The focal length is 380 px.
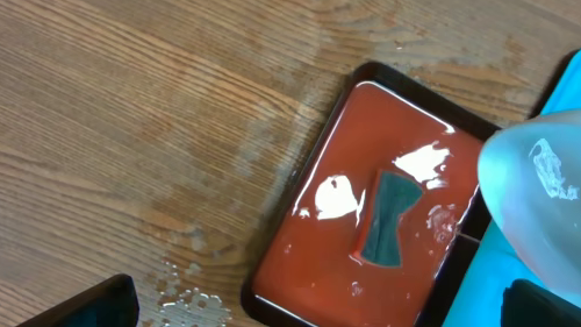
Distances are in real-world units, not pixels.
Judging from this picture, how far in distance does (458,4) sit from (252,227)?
33.0 cm

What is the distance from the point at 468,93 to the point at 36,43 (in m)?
0.454

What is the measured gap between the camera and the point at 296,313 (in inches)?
14.98

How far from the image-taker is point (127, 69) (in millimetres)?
399

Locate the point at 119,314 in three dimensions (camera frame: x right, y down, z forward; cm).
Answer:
(-4.0, 3.5, 9.1)

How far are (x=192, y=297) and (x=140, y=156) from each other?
15.1 centimetres

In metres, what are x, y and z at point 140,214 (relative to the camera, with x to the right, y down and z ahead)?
(-0.149, 0.051, 0.390)

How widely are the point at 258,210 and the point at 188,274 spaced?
9.4 cm

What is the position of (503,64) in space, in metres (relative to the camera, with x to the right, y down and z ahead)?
(0.237, -0.110, 0.399)

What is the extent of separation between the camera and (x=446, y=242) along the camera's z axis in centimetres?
38.1

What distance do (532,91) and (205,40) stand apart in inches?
14.22

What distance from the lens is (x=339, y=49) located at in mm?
400

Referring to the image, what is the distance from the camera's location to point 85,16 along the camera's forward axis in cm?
40.3

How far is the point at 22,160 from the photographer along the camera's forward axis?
1.294 feet

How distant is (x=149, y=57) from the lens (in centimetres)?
40.0

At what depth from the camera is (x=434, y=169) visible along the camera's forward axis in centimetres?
38.6

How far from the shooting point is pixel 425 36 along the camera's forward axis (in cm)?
40.1

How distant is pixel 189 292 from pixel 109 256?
8.7 centimetres
